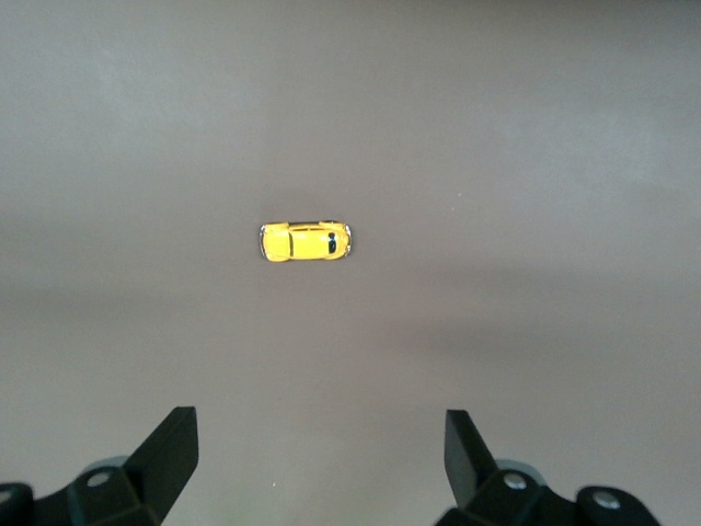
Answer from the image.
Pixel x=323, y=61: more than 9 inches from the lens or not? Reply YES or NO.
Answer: YES
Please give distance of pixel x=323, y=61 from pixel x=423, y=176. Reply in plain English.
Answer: Around 7.0 inches.
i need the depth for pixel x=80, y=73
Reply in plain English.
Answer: Roughly 19.1 inches from the viewpoint.
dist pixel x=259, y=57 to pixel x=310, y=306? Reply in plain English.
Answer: About 12.1 inches.
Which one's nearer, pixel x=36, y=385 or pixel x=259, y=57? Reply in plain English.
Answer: Pixel x=259, y=57, I think.
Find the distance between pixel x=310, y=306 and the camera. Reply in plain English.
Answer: 22.0 inches from the camera.
